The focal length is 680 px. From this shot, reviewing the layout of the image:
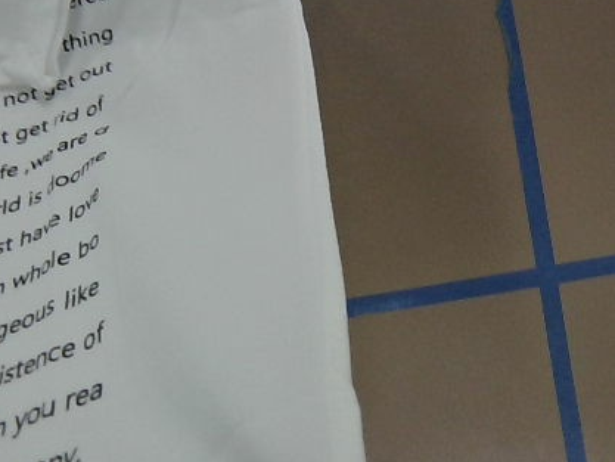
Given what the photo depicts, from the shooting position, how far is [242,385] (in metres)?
0.255

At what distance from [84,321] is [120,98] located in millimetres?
106

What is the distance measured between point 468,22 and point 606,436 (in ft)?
0.748

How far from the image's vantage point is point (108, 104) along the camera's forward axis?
31.6cm

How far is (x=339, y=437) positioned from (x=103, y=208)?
0.147 meters

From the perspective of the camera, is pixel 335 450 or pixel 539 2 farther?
pixel 539 2

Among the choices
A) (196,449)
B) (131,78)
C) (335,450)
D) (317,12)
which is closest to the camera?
(335,450)

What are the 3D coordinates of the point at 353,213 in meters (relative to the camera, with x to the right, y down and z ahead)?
(0.024, -0.009, 0.363)

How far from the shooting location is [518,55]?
363 mm

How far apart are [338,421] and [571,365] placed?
187mm

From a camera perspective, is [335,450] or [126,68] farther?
[126,68]

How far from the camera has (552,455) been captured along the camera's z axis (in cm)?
36.3

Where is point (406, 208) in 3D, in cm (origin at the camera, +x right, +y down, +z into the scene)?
(5.2, -1.2, 36.3)

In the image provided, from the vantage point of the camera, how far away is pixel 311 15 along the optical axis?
1.184ft

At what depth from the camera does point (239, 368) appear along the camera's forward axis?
0.258 m

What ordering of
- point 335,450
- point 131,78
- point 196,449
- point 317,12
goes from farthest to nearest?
1. point 317,12
2. point 131,78
3. point 196,449
4. point 335,450

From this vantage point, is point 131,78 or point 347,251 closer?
point 131,78

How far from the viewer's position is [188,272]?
0.913 ft

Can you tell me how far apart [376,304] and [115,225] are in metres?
0.144

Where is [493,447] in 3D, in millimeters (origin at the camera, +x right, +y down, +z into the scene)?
(97, 113, 363)

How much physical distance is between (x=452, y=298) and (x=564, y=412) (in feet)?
0.270

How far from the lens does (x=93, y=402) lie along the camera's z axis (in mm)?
278

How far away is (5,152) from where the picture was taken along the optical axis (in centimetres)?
31.1
